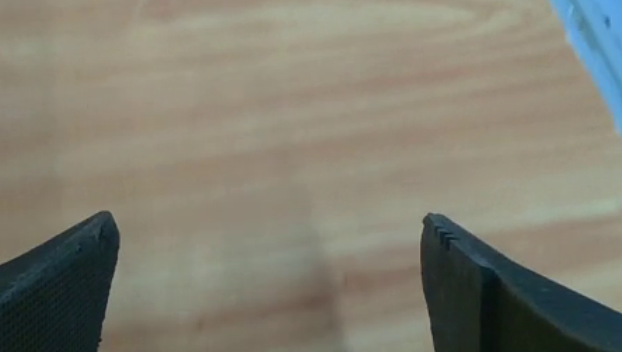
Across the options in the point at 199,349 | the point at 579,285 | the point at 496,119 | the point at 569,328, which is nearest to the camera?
the point at 569,328

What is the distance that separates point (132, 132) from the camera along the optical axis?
21.7 centimetres

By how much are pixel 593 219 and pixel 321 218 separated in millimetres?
117

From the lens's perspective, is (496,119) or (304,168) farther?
(496,119)

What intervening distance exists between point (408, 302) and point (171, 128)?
0.106 meters

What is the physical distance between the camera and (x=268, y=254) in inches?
8.32

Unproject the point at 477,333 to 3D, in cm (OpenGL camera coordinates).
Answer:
(2.9, -2.7, -10.6)

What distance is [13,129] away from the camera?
20.7 cm

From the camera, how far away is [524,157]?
0.839 feet

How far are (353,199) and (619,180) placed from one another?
12.3 centimetres

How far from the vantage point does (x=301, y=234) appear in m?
0.218

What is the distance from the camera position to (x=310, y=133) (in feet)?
0.771

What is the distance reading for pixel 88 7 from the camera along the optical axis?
0.234m

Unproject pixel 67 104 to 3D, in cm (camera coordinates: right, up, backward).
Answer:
(-8.8, 2.6, -21.5)

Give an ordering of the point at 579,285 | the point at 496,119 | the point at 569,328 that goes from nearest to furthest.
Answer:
1. the point at 569,328
2. the point at 579,285
3. the point at 496,119

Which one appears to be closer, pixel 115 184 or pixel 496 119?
pixel 115 184

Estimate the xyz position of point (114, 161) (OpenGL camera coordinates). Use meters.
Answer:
(-0.070, 0.005, -0.211)

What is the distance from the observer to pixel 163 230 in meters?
0.206

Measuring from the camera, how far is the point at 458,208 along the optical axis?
0.781 ft

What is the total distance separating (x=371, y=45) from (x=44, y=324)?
192 millimetres

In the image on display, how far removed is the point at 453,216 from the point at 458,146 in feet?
0.105

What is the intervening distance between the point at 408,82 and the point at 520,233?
0.077 meters

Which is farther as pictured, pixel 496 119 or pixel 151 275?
pixel 496 119
